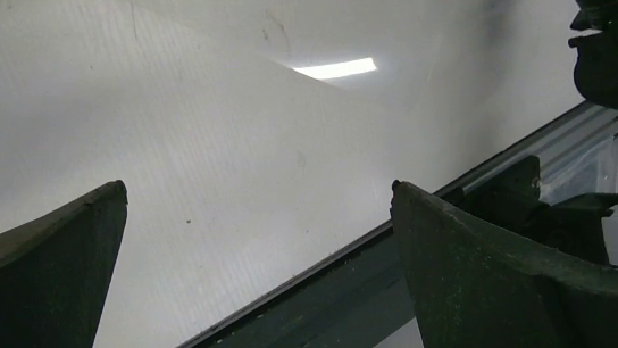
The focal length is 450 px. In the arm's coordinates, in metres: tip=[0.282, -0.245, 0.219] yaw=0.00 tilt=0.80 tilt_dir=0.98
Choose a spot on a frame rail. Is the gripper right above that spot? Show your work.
Frame rail: pixel (350, 282)
Where the gripper would land: (118, 102)
Error right in the picture ≈ 0.223 m
Error up in the picture ≈ -0.212 m
Picture right, in the arm's axes = (cos(yaw), sin(yaw)) = (cos(0.00), sin(0.00)) = (1.000, 0.000)
Picture up, in the arm's axes = (-sin(yaw), cos(yaw)) = (0.000, 1.000)
Move = error right × picture right + error up × picture up = 0.223 × (1.000, 0.000) + (-0.212) × (0.000, 1.000) = (0.223, -0.212) m
Target = tip + move = (0.282, -0.245) + (0.223, -0.212) = (0.505, -0.457) m
Distance to move = √(0.223² + (-0.212)²) = 0.308 m
Lined up (within 0.02 m)? 0.308 ≥ 0.02, so no
